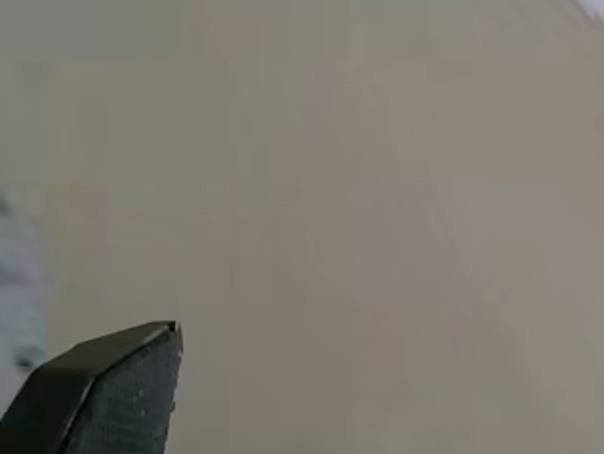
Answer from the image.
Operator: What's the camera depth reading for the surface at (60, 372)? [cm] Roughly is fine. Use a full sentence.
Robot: The distance between the lens and the surface at (60, 372) is 8 cm.
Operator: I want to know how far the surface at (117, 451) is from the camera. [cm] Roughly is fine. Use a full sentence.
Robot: The camera sees the surface at (117, 451) at a depth of 8 cm.
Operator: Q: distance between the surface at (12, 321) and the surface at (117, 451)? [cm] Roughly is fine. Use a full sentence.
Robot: The surface at (12, 321) and the surface at (117, 451) sit about 10 cm from each other.
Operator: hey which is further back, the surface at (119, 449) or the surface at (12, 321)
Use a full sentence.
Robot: From the camera's viewpoint, the farther of the surface at (119, 449) and the surface at (12, 321) is the surface at (12, 321).
